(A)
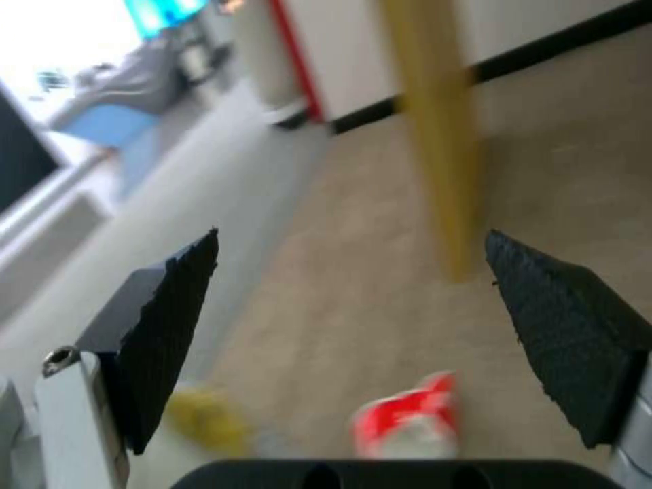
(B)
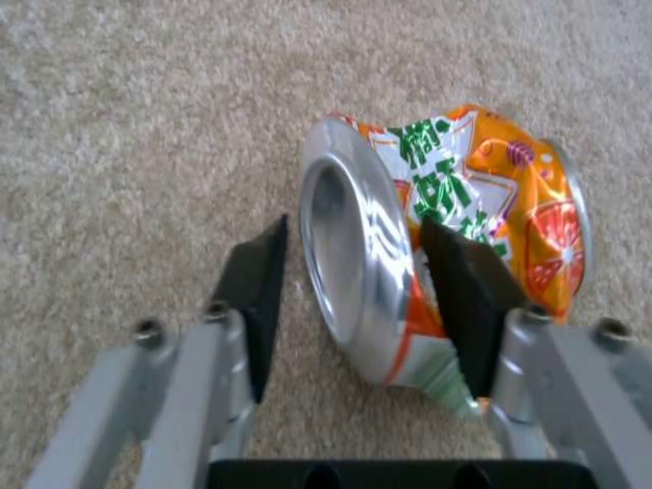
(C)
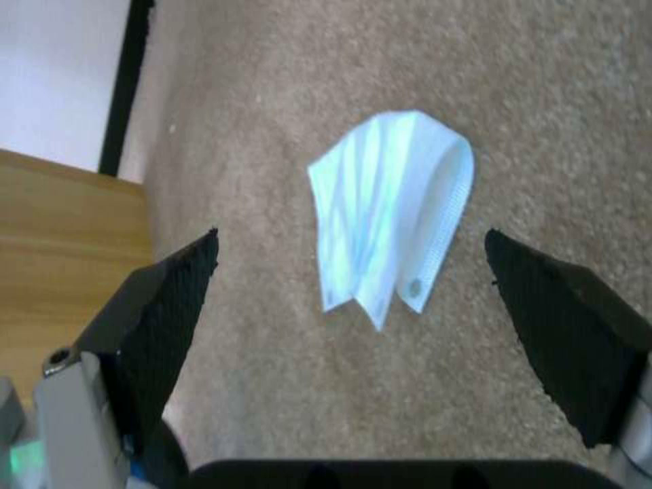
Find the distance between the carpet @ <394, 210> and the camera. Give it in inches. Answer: 8.1 in.
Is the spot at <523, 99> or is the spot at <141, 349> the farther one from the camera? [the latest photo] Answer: The spot at <523, 99>, it's more distant.
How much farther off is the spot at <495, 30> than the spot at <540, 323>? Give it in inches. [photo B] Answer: The spot at <495, 30> sits 6.0 in further back.
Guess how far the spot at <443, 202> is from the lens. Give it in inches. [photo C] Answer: It's about 7.3 in away.
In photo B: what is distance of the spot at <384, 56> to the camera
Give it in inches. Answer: That's 7.6 in.
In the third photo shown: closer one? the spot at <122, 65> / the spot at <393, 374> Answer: It's the spot at <393, 374>.
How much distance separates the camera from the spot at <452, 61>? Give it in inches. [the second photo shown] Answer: It's about 8.1 in away.
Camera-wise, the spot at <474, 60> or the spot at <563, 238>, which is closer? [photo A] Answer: The spot at <563, 238>, it seems.
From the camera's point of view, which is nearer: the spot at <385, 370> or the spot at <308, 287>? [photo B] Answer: I'd say the spot at <385, 370>.
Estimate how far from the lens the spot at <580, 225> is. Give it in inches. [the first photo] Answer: Roughly 20.5 in.
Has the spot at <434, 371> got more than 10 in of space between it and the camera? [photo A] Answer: yep
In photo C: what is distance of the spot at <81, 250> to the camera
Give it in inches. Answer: Depth: 21.5 in.
